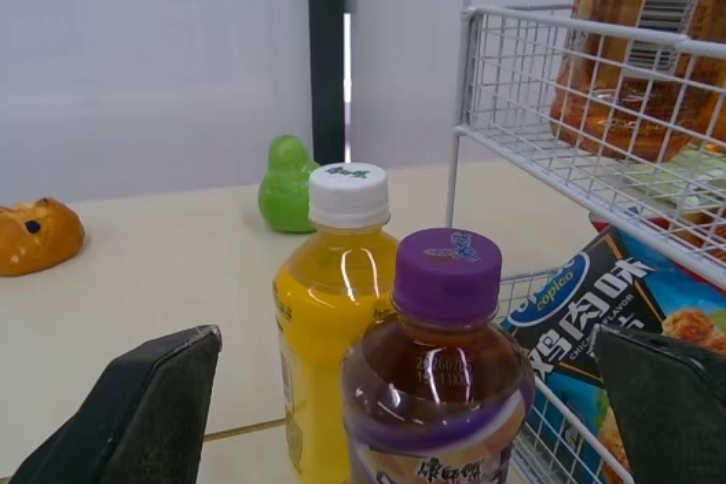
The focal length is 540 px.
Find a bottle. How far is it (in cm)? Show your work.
Location: (437, 382)
Endpoints: (345, 424), (520, 424)
Size in pixels = 520 - 345 = 175 px
Physical size ≈ 5.2 cm
Distance = focal length * physical size / size in pixels = 540 * 5.2 / 175 = 16.0 cm
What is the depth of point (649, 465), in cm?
8.3
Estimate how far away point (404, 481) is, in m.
0.16
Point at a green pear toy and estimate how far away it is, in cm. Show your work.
Location: (285, 183)
Endpoints: (285, 231), (291, 137)
Size in pixels = sqrt((291 - 285)^2 + (231 - 137)^2) = 94 px
Physical size ≈ 8.6 cm
Distance = focal length * physical size / size in pixels = 540 * 8.6 / 94 = 49.4 cm
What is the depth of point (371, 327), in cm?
17.8
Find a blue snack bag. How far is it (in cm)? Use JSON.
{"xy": [618, 282], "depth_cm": 24.7}
